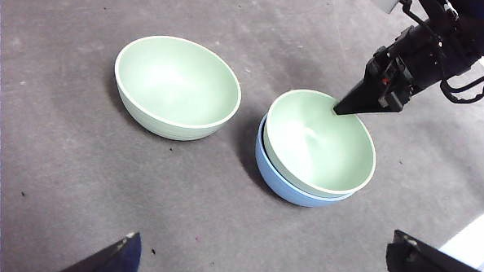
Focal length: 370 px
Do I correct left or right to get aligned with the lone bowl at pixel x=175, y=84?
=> Left
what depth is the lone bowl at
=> About 46.2 cm
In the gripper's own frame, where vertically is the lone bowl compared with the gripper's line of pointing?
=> 1.0 cm up
